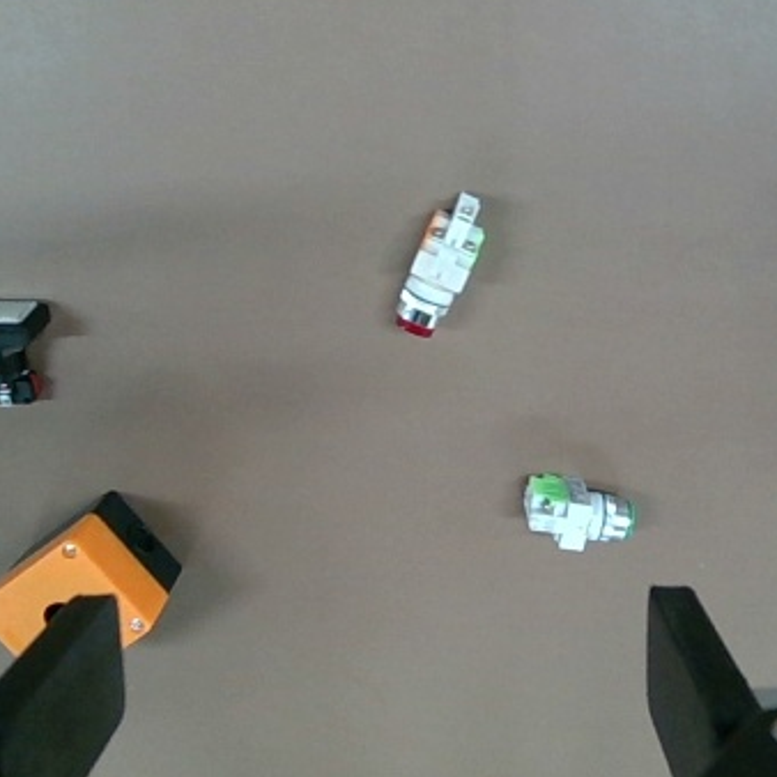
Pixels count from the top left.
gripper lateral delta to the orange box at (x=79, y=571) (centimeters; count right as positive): -19.7
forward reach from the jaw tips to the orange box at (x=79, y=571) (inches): 12.7
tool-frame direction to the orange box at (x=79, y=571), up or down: down
